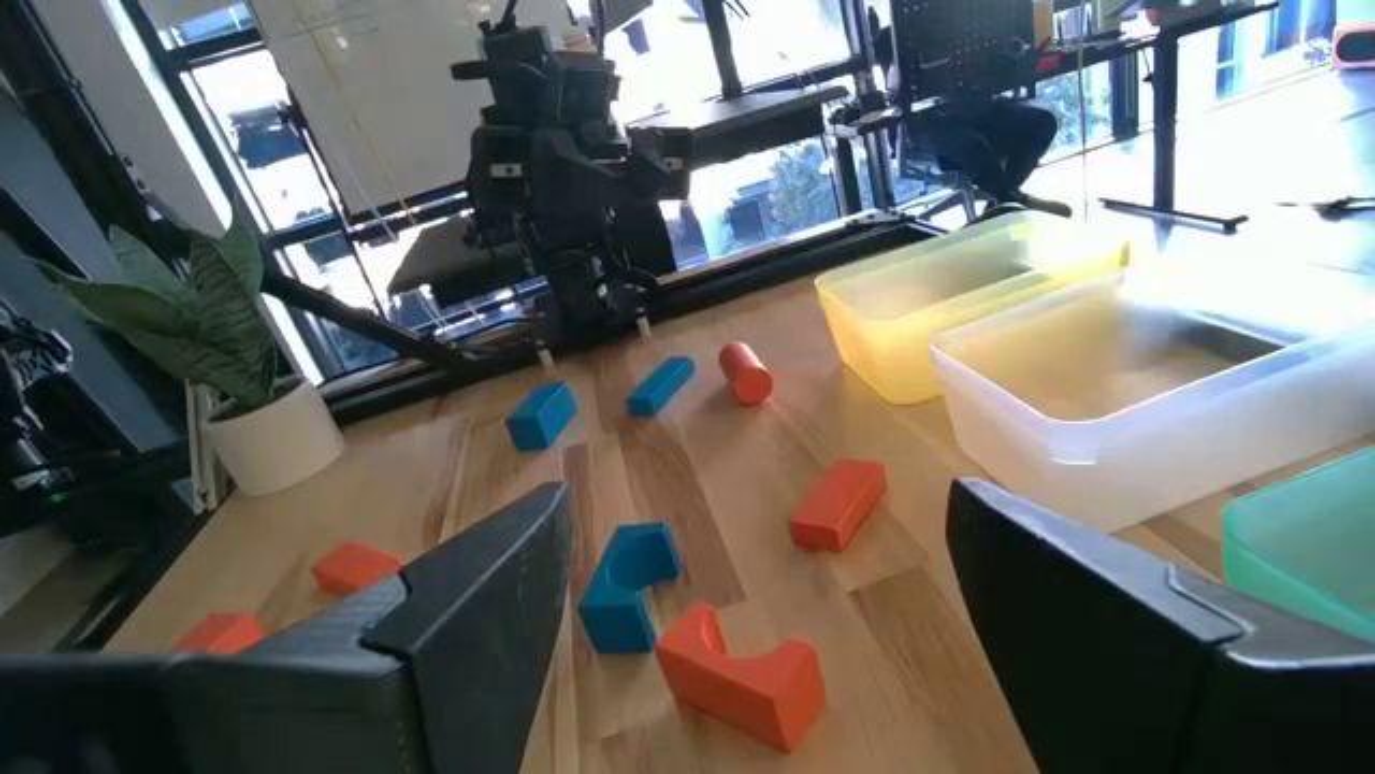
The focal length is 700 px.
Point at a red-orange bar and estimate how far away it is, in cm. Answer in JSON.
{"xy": [843, 497], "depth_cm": 37.0}
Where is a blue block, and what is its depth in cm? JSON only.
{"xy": [637, 562], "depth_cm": 36.3}
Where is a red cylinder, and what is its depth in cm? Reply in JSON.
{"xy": [746, 375], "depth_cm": 52.0}
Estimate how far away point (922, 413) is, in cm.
45.4
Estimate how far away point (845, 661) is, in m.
0.292
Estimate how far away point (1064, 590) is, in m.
0.077
